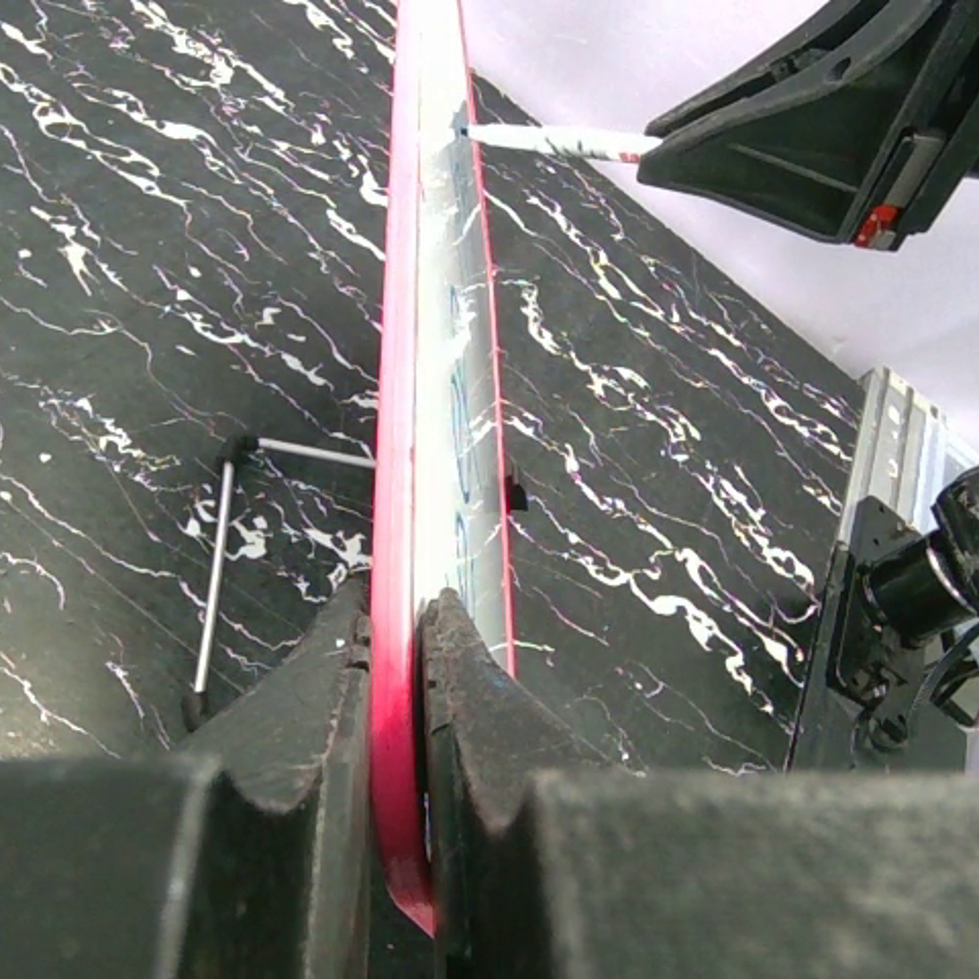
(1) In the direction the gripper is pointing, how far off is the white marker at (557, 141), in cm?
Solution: 24.8 centimeters
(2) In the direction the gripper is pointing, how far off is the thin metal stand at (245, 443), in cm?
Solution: 22.9 centimeters
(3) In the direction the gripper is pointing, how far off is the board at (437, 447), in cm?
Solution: 1.8 centimeters
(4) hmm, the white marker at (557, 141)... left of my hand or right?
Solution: right
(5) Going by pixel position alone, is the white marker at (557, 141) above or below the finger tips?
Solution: above
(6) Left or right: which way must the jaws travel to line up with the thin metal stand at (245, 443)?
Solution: left
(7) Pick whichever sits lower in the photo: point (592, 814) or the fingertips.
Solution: point (592, 814)
